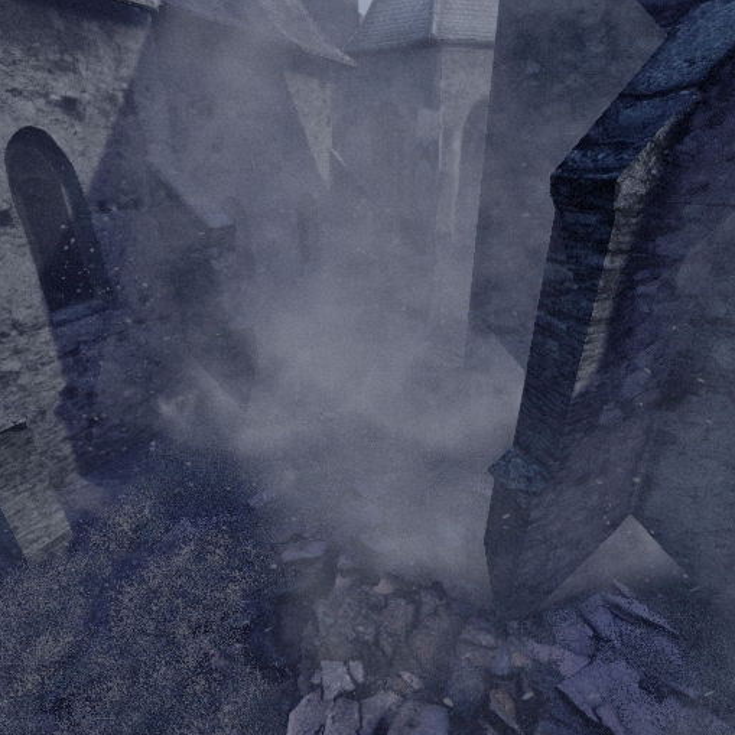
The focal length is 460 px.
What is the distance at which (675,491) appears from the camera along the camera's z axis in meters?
4.81

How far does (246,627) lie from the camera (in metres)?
5.25

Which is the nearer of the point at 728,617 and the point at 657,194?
the point at 657,194

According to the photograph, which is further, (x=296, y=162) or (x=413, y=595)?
(x=296, y=162)

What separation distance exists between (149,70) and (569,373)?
8.50 m

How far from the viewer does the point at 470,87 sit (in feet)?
40.5

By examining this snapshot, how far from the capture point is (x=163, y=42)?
871 cm

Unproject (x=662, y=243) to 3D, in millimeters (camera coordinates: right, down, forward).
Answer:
(2350, -979, 3617)

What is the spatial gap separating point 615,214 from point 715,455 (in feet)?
9.54

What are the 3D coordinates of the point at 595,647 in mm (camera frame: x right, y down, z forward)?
(2558, 3139, 4881)

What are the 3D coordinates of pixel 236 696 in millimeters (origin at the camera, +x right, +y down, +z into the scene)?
(-1276, 3229, 4422)

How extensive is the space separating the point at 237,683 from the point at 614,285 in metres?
5.25

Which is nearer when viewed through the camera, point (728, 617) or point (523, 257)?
point (728, 617)

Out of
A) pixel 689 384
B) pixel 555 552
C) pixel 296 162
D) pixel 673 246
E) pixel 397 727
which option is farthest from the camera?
pixel 296 162

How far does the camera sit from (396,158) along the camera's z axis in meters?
14.0

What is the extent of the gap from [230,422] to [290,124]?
7.56 meters

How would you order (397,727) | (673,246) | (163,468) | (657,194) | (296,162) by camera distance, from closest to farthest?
(657,194) → (673,246) → (397,727) → (163,468) → (296,162)

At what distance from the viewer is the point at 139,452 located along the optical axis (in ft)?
27.8

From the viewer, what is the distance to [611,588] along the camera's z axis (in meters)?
5.52

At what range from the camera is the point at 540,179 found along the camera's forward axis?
6.56m

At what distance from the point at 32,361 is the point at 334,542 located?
17.6 feet

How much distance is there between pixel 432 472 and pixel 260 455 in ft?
9.71

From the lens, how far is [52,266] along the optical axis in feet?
25.2
